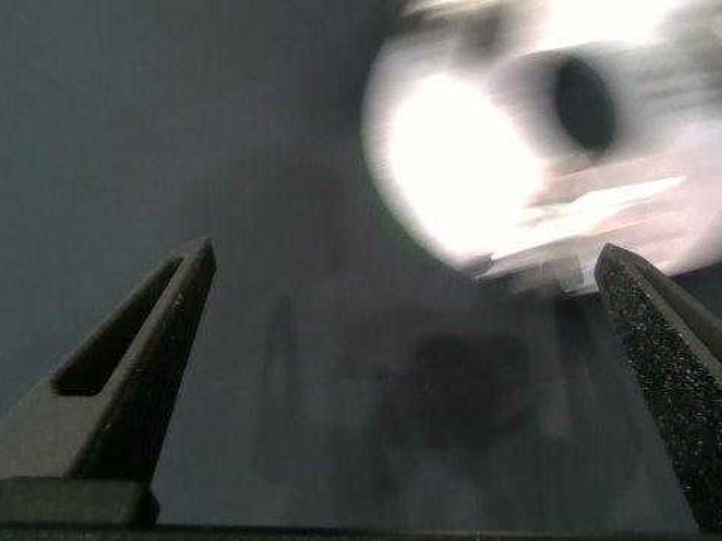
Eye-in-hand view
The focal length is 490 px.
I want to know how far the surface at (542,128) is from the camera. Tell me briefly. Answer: 189mm from the camera.
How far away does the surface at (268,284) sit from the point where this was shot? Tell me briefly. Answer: Approximately 188mm.
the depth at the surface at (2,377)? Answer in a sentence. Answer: I'd say 190mm.
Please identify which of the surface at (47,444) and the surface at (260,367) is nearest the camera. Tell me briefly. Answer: The surface at (47,444), I think.
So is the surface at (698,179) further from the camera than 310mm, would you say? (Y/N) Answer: N
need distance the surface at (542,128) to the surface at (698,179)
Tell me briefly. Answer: 58mm
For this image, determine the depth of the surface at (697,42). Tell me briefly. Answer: Maybe 181mm.
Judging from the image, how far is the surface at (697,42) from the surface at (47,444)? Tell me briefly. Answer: Around 232mm, point to point.
